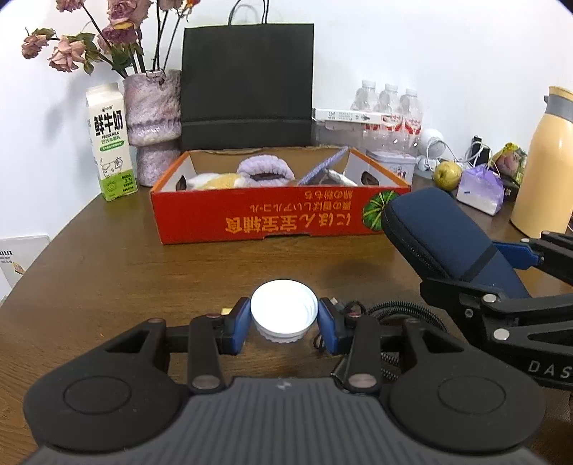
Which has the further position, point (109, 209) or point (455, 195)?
point (455, 195)

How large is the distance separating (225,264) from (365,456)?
0.870 feet

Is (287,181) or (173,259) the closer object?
(173,259)

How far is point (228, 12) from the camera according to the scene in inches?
16.92

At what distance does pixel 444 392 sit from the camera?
48 millimetres

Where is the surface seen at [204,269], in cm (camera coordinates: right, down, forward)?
(-8.7, 3.4, 27.8)

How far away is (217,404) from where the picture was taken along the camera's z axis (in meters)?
0.050

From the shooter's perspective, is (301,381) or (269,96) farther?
(269,96)

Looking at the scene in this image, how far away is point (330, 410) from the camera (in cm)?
4.9

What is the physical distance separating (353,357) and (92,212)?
515 mm

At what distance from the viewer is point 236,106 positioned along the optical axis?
45.7cm

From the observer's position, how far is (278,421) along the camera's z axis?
46 mm

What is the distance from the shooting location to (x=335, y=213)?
32.5 cm

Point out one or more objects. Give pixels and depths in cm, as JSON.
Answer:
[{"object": "smooth white plastic cap", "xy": [284, 310], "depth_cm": 14.5}]

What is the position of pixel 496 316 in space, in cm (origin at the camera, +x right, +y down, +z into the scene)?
(9.6, 3.6, 8.9)

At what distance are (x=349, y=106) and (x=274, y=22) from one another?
0.277 meters

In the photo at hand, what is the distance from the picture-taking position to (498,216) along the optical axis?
0.436 metres

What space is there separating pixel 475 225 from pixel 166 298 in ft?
0.881
